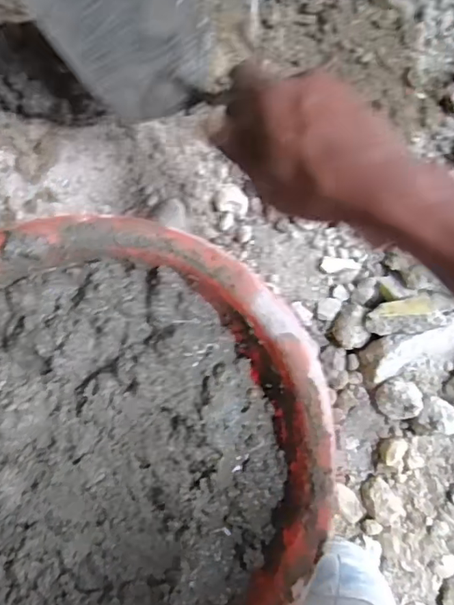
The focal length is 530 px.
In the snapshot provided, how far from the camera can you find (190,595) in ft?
0.947

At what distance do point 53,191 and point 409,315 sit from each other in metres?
0.342

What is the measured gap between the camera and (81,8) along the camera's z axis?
0.358 m

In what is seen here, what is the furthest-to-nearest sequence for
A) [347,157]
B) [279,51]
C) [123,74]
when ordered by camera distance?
[279,51], [123,74], [347,157]

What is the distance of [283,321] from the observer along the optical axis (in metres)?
0.326

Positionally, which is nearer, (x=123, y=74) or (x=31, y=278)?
(x=31, y=278)

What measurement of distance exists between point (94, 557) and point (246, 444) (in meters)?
0.109

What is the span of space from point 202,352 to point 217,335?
1.5 centimetres

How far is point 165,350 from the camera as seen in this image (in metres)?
0.312

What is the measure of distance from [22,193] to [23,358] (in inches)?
8.22

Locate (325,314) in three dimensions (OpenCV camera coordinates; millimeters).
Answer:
(92, 11, 530)

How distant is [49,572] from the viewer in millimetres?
283

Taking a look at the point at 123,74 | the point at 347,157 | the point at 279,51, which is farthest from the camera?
the point at 279,51

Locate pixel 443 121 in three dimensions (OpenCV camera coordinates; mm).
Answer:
(206, -177, 549)

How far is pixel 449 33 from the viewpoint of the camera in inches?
21.93

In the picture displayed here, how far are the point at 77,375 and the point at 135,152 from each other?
0.825 ft

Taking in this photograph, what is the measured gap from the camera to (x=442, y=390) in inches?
21.47

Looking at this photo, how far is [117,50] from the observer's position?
0.368 m

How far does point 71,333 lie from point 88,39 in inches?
8.54

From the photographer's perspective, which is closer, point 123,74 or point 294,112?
point 294,112

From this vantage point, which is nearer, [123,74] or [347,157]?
[347,157]

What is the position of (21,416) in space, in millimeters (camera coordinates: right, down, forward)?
(-107, 59, 262)

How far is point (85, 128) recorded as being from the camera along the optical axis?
0.456 metres
